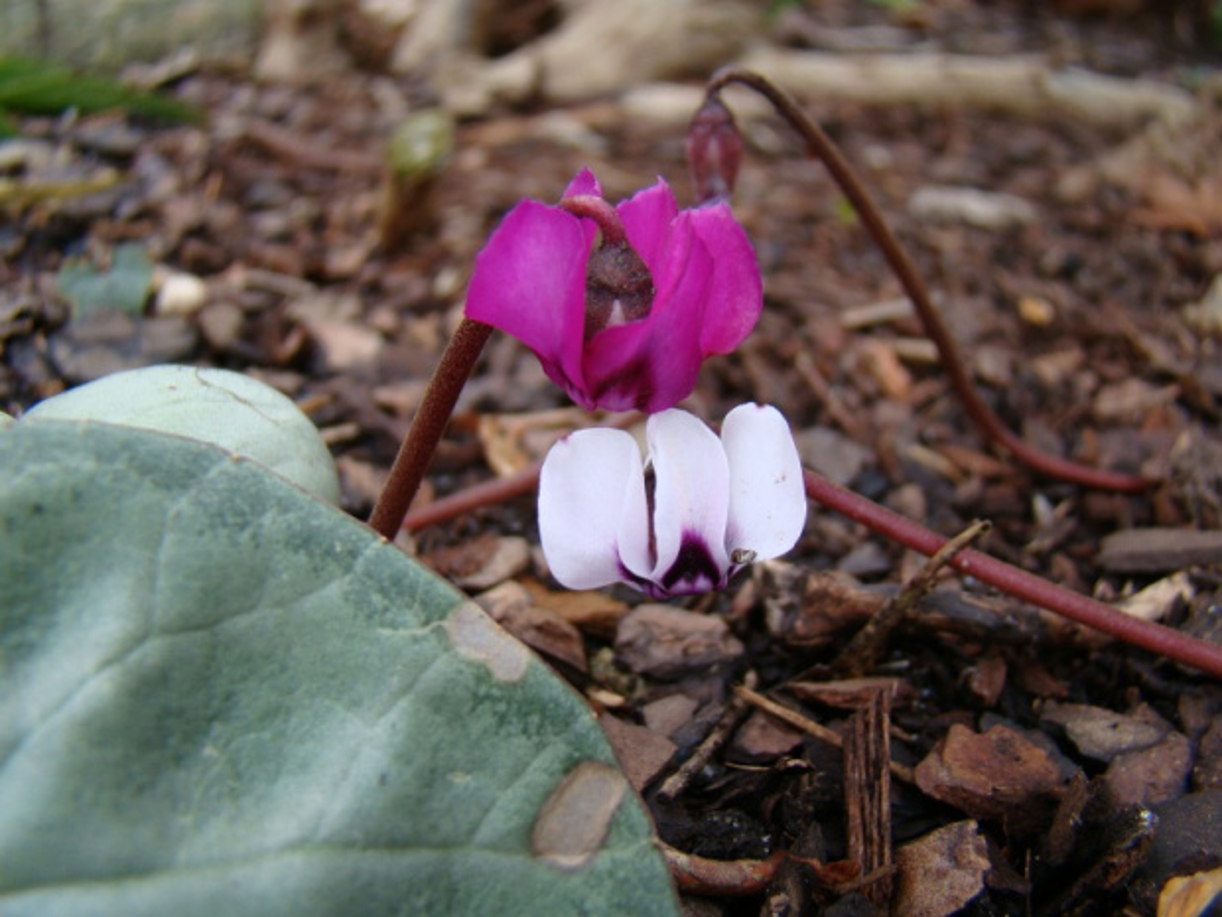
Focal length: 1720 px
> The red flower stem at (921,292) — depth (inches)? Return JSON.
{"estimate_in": 6.2}
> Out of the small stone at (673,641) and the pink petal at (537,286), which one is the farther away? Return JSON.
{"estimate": "small stone"}
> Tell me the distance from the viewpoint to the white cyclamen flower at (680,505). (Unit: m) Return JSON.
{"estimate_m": 0.106}
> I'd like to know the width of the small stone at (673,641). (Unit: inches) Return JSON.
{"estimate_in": 0.2}
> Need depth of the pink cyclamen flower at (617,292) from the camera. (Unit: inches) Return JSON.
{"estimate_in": 4.2}
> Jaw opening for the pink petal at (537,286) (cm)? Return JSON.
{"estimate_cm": 0.7}
